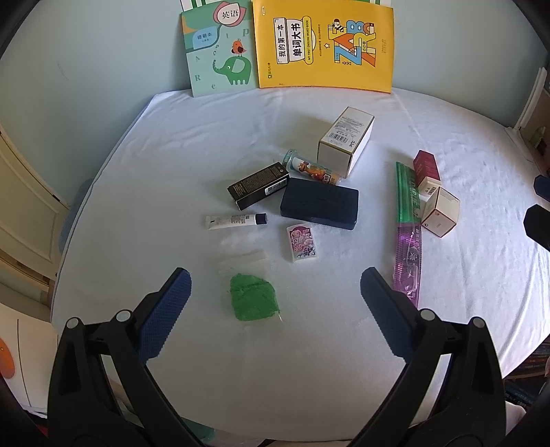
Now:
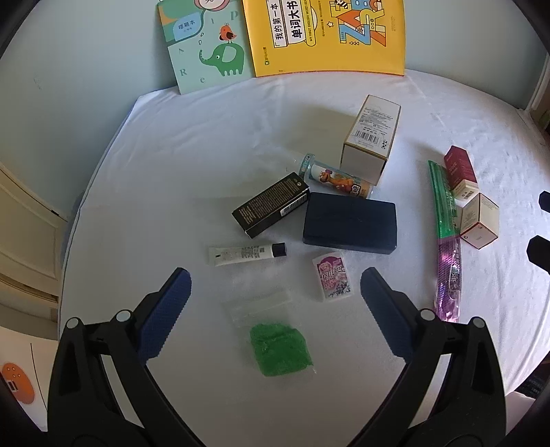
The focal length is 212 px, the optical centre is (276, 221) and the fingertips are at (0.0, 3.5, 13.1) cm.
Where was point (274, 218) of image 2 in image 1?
[259, 194]
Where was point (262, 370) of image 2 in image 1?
[237, 314]
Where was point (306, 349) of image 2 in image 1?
[275, 298]
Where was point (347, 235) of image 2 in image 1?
[316, 212]
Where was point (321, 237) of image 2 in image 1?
[295, 211]
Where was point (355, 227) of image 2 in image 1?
[323, 205]
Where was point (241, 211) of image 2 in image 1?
[234, 187]
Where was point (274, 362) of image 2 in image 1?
[247, 308]
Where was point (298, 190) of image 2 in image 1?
[280, 174]
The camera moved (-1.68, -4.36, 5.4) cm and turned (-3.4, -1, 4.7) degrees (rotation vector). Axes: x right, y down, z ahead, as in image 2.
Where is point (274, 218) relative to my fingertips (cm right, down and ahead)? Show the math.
Match in image 1: (259, 194)
Lens distortion: small
Without the rotation = (259, 194) rotated by (3.4, 1, -4.7) degrees = (260, 183)
Shift in y = 183 - 218 = -35 px
Pixels from centre = 183 - 221 = -38 px
Depth = (focal length · move down - pixels from centre · move ahead) / shift = (212 · (-4.36) - (-38) · 5.4) / (-35) = (-924.32 - (-205.2)) / (-35) = -719.12 / (-35) = 20.5 cm
Right of the camera = (x - centre x) · depth / focal length = (274 - 276) · 20.5 / 212 = -0.2 cm
Down from the camera = (y - centre y) · depth / focal length = (218 - 221) · 20.5 / 212 = -0.3 cm
From the fingertips = (right, down, depth) - fingertips = (-0.2, -0.3, 20.5) - (0.0, 3.5, 13.1) = (-0.2, -3.8, 7.4) cm
Would the fingertips close on that exact spot? no
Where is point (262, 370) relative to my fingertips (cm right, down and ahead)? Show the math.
Match in image 1: (237, 314)
Lens distortion: too large to triangulate
Depth by eye ≈ 15.1 cm
Right of the camera ≈ -1.2 cm
Down from the camera ≈ 13.0 cm
From the fingertips = (right, down, depth) - fingertips = (-1.2, 13.0, 15.1) - (0.0, 3.5, 13.1) = (-1.2, 9.5, 2.0) cm
Would the fingertips close on that exact spot? no
